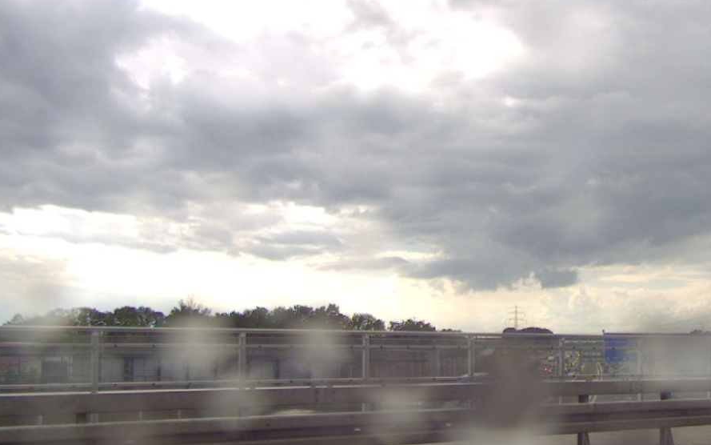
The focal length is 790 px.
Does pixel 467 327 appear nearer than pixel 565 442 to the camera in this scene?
No

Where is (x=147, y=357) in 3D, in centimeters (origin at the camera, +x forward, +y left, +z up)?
(4268, 1120, -703)

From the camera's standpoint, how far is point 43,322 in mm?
9171

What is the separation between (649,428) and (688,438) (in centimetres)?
93

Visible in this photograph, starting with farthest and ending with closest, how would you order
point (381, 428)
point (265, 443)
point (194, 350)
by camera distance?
point (194, 350) → point (381, 428) → point (265, 443)

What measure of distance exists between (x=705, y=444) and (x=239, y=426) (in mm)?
5822

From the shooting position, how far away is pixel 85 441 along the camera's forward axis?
19.6 feet

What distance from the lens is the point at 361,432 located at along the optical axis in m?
6.99

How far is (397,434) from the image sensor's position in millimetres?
7153

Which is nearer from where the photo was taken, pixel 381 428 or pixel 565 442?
pixel 381 428

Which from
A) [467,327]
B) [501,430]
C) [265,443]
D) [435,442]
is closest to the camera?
[265,443]

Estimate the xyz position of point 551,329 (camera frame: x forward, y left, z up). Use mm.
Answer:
(12553, -3195, -1657)

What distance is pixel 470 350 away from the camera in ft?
38.9

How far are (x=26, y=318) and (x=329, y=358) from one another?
30658 mm

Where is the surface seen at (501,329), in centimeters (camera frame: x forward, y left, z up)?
(1206, -228, -159)

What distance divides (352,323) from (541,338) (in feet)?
11.5

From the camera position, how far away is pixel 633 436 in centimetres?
953

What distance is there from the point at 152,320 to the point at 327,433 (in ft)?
12.1

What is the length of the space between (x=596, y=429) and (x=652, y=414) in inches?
56.9

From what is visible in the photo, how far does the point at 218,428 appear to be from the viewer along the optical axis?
254 inches

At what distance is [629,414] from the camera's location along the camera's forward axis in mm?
8541

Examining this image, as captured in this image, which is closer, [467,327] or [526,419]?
[526,419]

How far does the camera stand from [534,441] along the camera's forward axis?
29.7 feet
